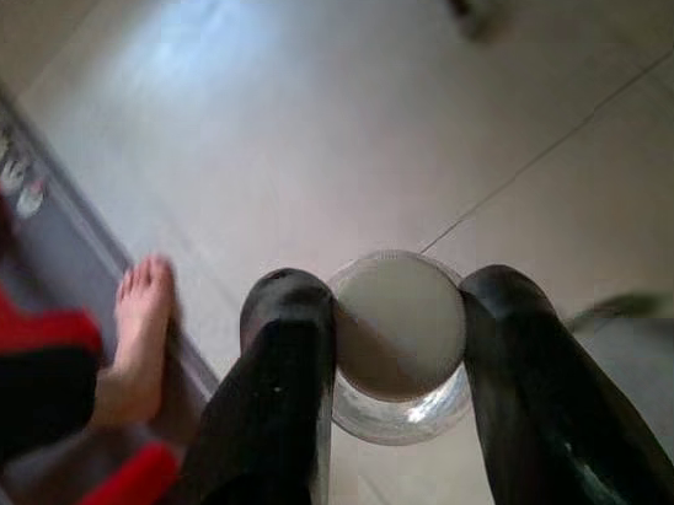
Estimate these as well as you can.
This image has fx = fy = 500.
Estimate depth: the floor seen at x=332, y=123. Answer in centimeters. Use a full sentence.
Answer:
The floor seen at x=332, y=123 has a depth from the camera of 68.0 cm.
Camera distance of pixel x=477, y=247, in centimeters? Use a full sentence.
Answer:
The distance between the lens and pixel x=477, y=247 is 63.1 cm.
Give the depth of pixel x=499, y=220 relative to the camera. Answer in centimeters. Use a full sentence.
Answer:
Pixel x=499, y=220 has a depth from the camera of 62.2 cm.
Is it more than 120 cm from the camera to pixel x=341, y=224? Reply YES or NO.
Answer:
NO
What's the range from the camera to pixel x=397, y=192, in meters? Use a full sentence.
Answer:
From where the picture was taken, pixel x=397, y=192 is about 0.658 m away.
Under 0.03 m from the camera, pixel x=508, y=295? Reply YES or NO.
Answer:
NO
